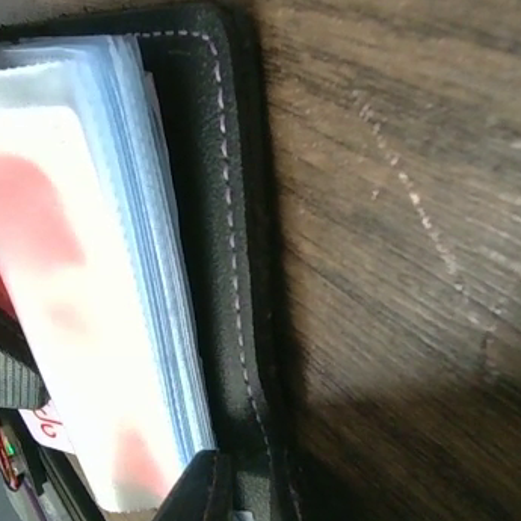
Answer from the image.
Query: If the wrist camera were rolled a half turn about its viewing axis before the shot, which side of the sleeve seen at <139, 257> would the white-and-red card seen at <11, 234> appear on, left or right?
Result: Right.
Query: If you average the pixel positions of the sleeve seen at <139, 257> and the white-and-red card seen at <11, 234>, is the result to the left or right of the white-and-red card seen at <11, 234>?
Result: Right.
